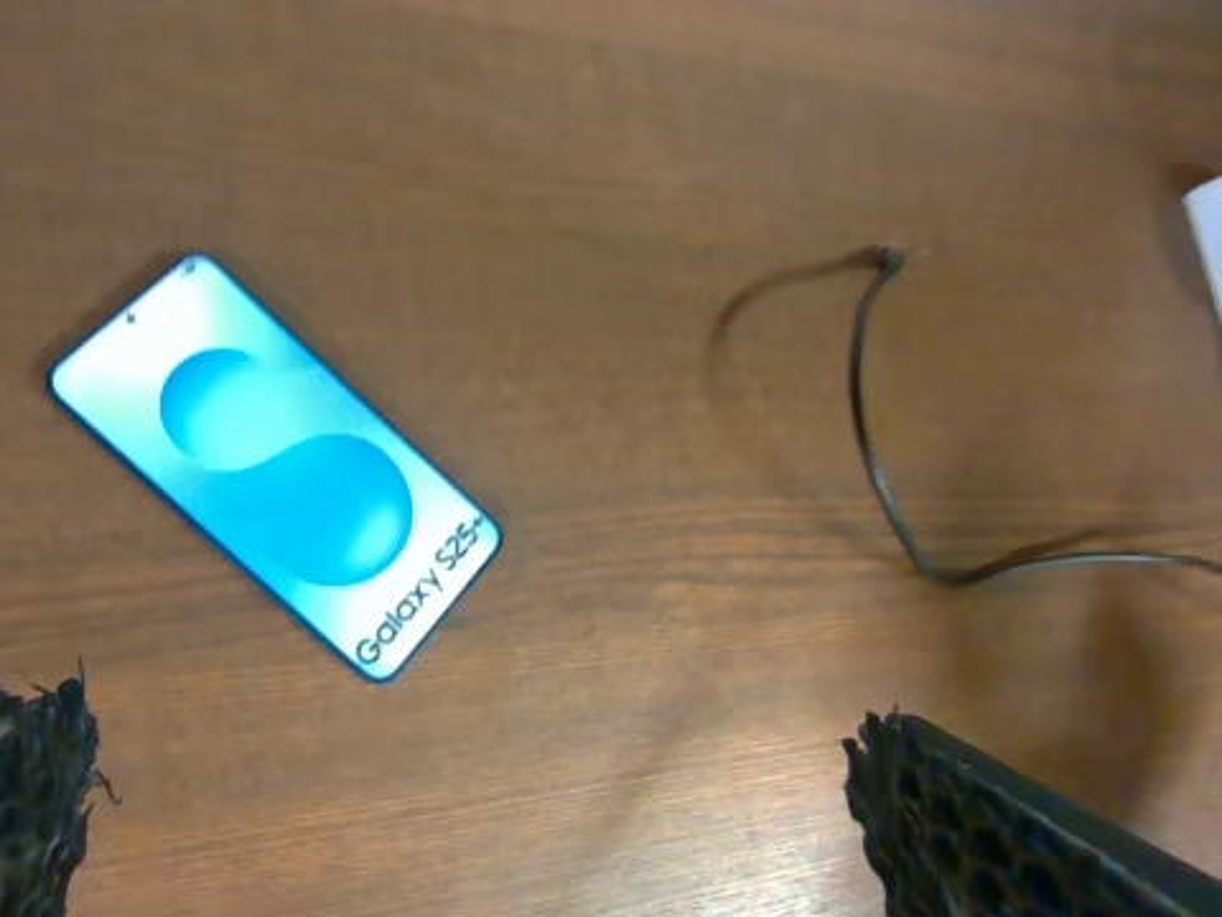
At full length, the phone at 197,385 measures close to 15.7 cm.
From the viewpoint of this photo, the phone at 197,385 is 29.4 cm away.
From the image, the width of the phone at 197,385 is estimated at 7.3 cm.
